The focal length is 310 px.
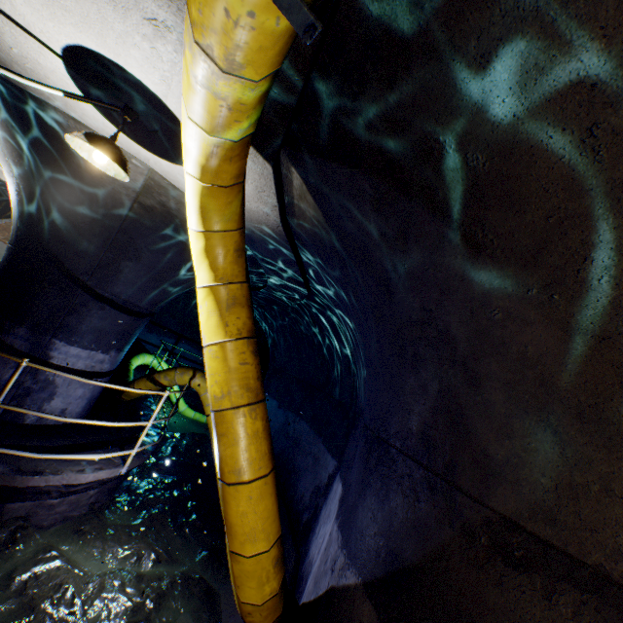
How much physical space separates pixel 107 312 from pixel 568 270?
576 centimetres

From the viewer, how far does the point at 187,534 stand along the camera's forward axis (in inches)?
206

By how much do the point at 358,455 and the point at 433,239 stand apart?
2351 millimetres

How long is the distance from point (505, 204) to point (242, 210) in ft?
5.75

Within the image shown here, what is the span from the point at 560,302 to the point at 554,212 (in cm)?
36

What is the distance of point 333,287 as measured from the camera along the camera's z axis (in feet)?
14.1

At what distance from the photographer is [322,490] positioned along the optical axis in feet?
18.3

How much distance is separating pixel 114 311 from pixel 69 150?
239cm

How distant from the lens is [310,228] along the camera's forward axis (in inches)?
126

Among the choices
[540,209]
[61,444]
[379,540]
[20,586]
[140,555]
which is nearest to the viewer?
[540,209]

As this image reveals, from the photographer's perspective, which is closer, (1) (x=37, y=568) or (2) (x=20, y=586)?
(2) (x=20, y=586)

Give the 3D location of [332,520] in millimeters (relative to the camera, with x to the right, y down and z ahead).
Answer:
(251, 2505, 3736)

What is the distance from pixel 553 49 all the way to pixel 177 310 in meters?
13.9

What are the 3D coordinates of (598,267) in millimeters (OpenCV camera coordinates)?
(1052, -163, 1144)

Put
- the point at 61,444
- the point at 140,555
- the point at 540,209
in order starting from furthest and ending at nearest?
the point at 61,444 > the point at 140,555 > the point at 540,209

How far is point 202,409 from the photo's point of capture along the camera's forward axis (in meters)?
13.1

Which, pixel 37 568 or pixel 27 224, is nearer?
pixel 37 568

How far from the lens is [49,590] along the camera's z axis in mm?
3180

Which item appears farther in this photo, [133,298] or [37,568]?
[133,298]

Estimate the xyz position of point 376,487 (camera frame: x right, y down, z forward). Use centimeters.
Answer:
(49, 133, 236)

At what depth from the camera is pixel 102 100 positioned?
267 centimetres

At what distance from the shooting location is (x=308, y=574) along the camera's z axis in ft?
12.9

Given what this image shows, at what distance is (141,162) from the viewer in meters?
3.68
